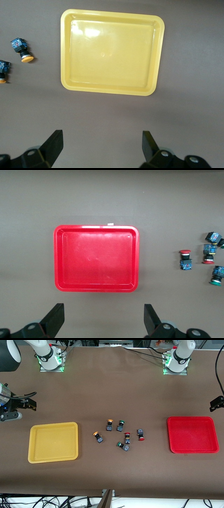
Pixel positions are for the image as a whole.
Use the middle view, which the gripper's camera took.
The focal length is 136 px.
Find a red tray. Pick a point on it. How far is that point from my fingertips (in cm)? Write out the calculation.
Where the fingertips would meet: pixel (104, 306), depth ≈ 16.4 cm
Red tray: pixel (96, 262), depth ≈ 55.8 cm
Forward = object depth − fingertip depth = 55.8 − 16.4 = 39.4 cm
Right of the fingertips ≈ -5.8 cm
Down from the fingertips ≈ -3.2 cm
Total distance = √(forward² + right² + down²) = √(39.4² + (-5.8)² + (-3.2)²) = 40.0 cm
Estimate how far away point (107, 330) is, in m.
0.58
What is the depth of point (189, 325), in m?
0.58
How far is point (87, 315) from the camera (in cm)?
57.9
